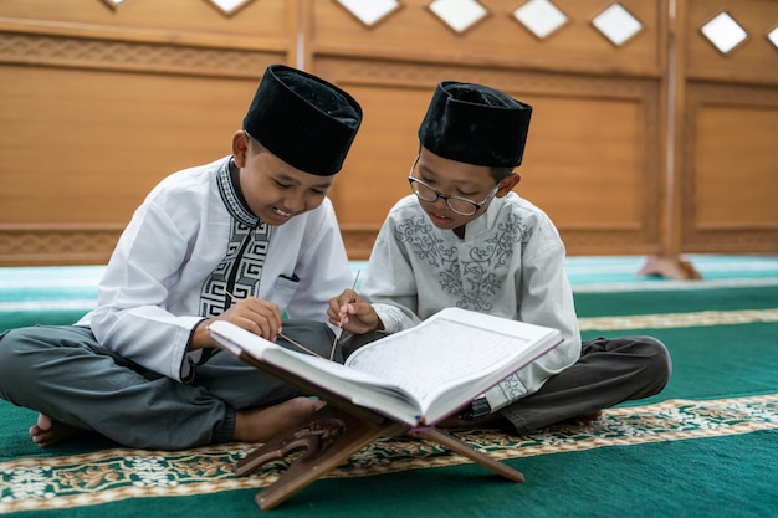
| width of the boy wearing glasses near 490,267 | 0.6 metres |
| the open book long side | 0.5 metres |
